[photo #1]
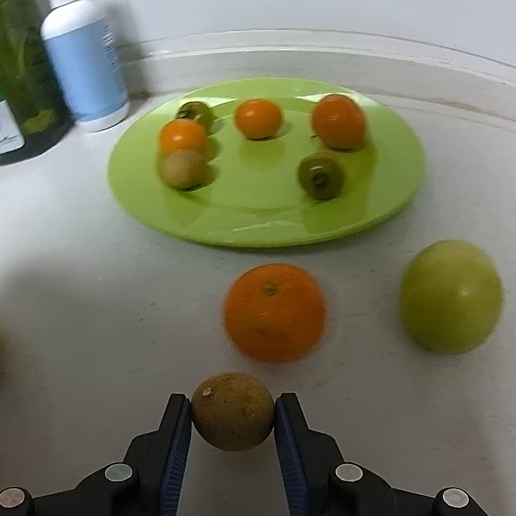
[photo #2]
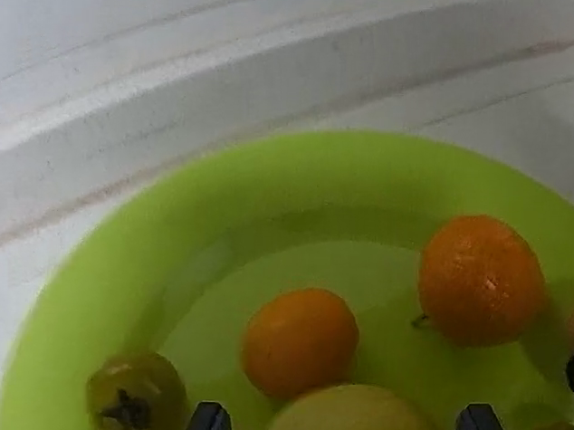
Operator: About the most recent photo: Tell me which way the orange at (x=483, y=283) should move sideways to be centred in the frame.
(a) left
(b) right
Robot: a
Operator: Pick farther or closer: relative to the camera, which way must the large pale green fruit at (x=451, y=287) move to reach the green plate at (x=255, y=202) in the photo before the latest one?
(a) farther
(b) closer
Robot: a
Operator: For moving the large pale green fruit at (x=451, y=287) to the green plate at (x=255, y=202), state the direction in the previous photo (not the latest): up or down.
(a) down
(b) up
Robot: b
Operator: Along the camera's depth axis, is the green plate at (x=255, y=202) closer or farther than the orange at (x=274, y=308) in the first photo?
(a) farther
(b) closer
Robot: a
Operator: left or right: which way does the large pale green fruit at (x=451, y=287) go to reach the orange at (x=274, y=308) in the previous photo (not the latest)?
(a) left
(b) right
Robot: a
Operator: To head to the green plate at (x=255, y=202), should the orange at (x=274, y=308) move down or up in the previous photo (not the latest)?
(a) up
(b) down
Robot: a
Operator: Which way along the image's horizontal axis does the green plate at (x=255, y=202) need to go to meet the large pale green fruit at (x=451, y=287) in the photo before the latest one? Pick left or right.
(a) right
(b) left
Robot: a
